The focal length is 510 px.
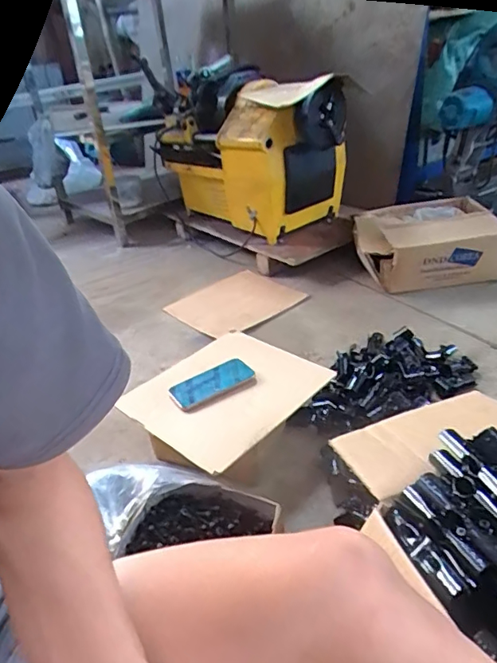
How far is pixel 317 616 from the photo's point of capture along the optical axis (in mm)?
388

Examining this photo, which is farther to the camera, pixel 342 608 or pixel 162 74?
pixel 162 74

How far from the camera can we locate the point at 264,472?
86.0 cm

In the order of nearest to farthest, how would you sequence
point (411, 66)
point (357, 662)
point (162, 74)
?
point (357, 662)
point (411, 66)
point (162, 74)

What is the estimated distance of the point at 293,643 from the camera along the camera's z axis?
38.2 centimetres

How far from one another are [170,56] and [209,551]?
92.04 inches

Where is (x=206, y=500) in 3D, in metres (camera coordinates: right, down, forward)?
(-0.060, 0.241, 0.731)

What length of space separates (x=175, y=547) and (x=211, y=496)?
28.1 cm

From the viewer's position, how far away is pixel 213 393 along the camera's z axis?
2.974ft

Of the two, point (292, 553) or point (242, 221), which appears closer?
point (292, 553)

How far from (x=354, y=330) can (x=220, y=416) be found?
0.529 meters

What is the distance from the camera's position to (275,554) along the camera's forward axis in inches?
16.57

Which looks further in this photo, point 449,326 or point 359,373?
point 449,326

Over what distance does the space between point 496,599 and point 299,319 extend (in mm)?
911

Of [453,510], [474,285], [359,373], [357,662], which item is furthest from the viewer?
[474,285]

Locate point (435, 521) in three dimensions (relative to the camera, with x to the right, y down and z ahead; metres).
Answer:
(0.212, 0.216, 0.583)

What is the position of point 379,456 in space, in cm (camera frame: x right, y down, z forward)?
(17.7, 16.8, 69.2)

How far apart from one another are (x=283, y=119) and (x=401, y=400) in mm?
865

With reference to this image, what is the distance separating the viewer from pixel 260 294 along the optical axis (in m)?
1.516

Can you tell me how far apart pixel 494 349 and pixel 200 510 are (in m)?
0.757

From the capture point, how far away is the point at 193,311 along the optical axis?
1.750 metres

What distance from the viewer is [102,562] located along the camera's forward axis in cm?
38.0

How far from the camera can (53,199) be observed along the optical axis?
219.7cm
